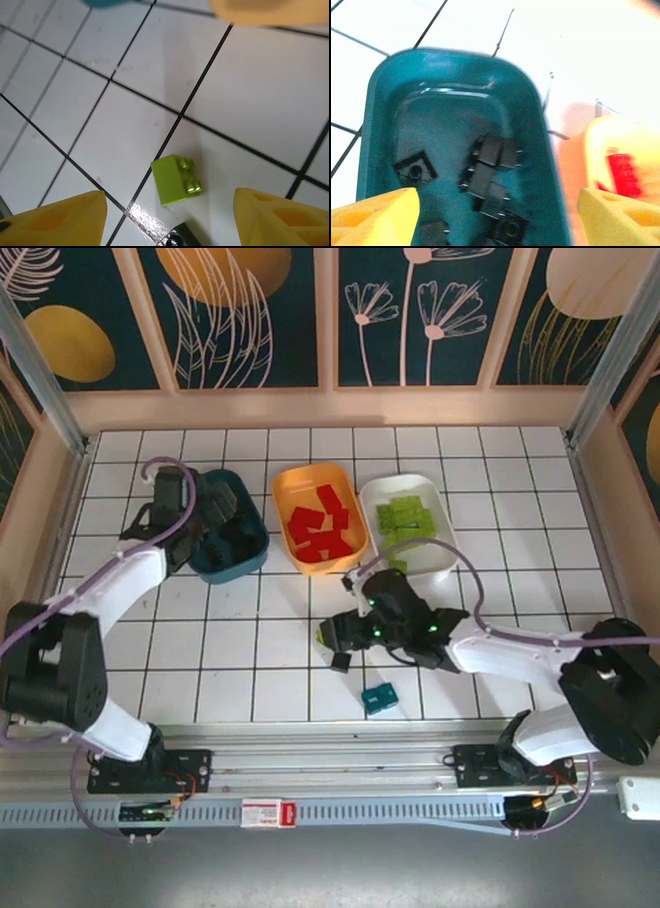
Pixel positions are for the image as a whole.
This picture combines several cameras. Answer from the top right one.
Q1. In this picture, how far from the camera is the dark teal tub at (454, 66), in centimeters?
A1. 21.5 centimeters.

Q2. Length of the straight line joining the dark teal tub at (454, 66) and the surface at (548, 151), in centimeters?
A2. 13.1 centimeters.

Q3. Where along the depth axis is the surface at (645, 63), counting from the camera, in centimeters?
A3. 38.7 centimeters.

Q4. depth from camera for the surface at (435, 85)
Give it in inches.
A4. 9.3 inches.

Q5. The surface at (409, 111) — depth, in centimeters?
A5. 22.4 centimeters.

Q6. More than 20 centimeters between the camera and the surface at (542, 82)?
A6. Yes.

